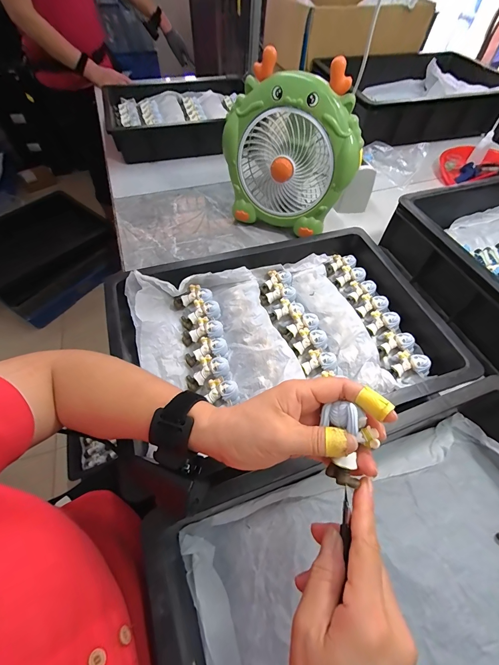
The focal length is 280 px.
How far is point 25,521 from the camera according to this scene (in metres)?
0.210

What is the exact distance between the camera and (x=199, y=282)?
1.585 ft

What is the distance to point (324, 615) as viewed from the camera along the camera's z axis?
0.170 meters

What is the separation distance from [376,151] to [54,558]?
3.464 ft

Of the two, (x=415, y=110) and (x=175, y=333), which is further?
(x=415, y=110)

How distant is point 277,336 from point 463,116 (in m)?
1.062

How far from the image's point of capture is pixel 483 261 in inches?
20.87

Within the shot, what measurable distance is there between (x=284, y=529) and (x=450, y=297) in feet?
1.477

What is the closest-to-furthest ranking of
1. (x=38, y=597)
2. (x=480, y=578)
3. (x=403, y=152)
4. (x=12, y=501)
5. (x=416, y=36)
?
1. (x=38, y=597)
2. (x=12, y=501)
3. (x=480, y=578)
4. (x=403, y=152)
5. (x=416, y=36)

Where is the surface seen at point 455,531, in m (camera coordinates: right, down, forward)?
(0.243, 0.236, 0.334)

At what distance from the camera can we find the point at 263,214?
633mm

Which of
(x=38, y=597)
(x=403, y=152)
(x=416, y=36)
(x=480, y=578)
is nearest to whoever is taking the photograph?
(x=38, y=597)

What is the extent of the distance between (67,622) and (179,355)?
28.4 cm

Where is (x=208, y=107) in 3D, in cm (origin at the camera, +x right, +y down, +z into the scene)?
(-15.9, -87.3, 109.4)

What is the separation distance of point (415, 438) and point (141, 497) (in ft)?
1.163

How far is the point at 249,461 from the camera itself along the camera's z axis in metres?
0.214

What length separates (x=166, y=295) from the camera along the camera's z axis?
46.7cm

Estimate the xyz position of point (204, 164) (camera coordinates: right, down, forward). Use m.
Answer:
(-0.146, -0.542, 0.910)

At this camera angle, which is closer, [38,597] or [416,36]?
[38,597]

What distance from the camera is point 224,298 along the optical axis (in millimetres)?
477

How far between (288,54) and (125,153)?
0.679 m

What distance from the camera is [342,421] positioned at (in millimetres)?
211

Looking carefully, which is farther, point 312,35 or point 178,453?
point 312,35
